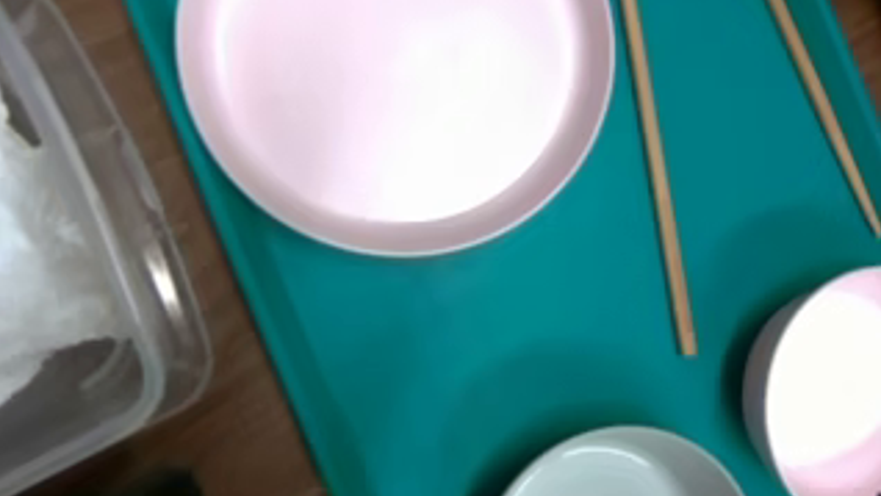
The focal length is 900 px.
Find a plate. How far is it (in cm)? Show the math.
Position in the image: (397, 40)
Edge pixels: (178, 42), (613, 42)
Apparent size = 613 - 178 = 435 px
Physical size ~ 18.7 cm
Distance = focal length * physical size / apparent size = 900 * 18.7 / 435 = 38.7 cm
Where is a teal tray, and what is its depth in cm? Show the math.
Position in the image: (497, 350)
Edge pixels: (266, 348), (867, 96)
Apparent size = sqrt((867 - 266)**2 + (348 - 96)**2) = 652 px
Physical size ~ 30.5 cm
Distance = focal length * physical size / apparent size = 900 * 30.5 / 652 = 42.1 cm
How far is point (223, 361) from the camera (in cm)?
37.9
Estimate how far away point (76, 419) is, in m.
0.36
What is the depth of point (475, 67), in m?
0.41
